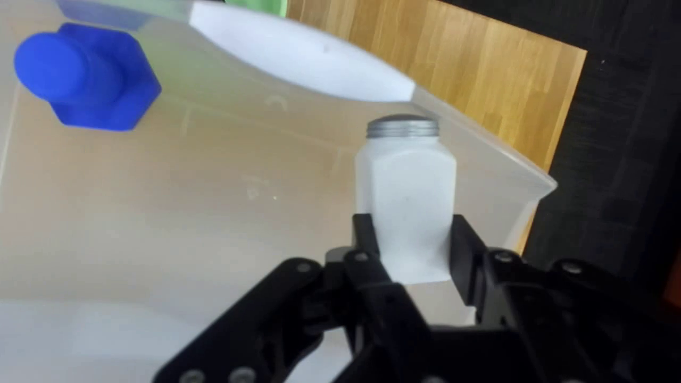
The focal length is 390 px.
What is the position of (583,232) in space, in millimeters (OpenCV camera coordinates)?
(1021, 167, 1639)

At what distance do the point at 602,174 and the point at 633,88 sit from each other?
34.7cm

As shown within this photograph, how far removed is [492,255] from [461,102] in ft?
1.273

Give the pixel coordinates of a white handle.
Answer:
(314, 59)

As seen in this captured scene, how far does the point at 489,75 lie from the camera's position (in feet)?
1.578

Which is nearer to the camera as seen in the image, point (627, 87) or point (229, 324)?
point (229, 324)

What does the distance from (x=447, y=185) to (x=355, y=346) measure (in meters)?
0.077

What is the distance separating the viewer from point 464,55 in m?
0.466

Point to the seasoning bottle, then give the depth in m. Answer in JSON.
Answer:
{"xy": [412, 202], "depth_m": 0.155}

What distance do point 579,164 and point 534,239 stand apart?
343mm

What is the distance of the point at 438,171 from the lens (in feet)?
0.511

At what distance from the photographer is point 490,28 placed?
18.33 inches

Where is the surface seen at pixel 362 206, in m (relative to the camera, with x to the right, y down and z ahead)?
(0.009, 0.005, 0.163)

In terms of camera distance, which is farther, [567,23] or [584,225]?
[584,225]

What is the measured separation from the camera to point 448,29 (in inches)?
17.80

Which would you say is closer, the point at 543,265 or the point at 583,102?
the point at 583,102

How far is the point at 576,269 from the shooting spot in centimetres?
11.9

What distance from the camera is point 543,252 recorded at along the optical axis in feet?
5.268

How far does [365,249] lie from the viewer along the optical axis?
0.134m
